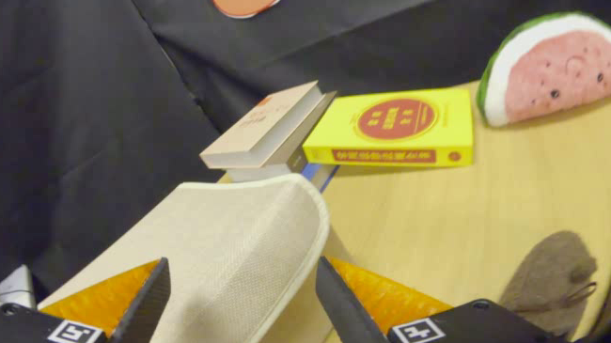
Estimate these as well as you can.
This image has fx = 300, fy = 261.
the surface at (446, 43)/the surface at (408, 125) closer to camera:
the surface at (408, 125)
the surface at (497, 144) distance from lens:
38.9cm
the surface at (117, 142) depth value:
89.1cm
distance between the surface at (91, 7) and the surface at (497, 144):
133.1cm
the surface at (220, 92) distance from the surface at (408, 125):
78.2cm
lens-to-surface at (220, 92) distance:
102.7cm
